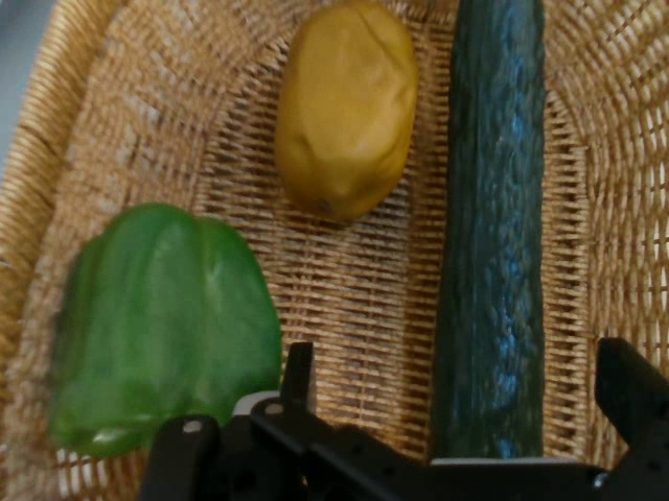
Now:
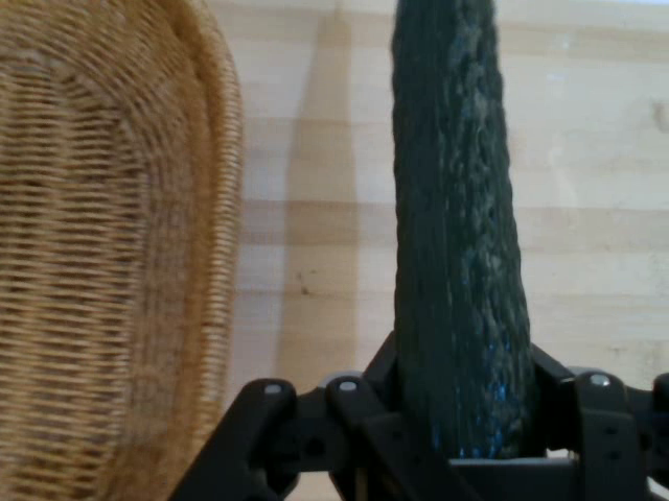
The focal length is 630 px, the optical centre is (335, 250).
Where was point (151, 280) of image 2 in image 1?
[603, 267]
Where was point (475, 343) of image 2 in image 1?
moved
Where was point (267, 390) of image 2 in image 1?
on the gripper
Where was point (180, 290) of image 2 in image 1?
[645, 281]
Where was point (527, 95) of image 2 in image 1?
out of view
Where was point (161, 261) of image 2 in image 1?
[613, 247]
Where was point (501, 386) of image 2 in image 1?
moved
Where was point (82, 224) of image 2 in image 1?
hidden
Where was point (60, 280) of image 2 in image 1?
hidden
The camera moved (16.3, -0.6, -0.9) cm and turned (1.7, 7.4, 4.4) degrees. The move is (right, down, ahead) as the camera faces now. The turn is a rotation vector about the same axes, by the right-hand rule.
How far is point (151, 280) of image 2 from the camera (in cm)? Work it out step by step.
In image 1: (603, 267)
Lens distortion: small
Without the rotation = (603, 267) rotated by (-1.7, -7.4, -4.4) degrees = (513, 268)
Shift in x = 513 - 151 = 362 px
Pixels from centre = 513 - 335 = 178 px
Depth = (focal length × move right - pixels from centre × move ahead) / shift = (630 × 16.3 - 178 × (-0.9)) / 362 = (10269 - (-160.2)) / 362 = 10429.2 / 362 = 28.8 cm
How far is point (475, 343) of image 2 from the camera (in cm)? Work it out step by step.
In image 1: it moved, so can't triangulate
Depth ≈ 14.0 cm
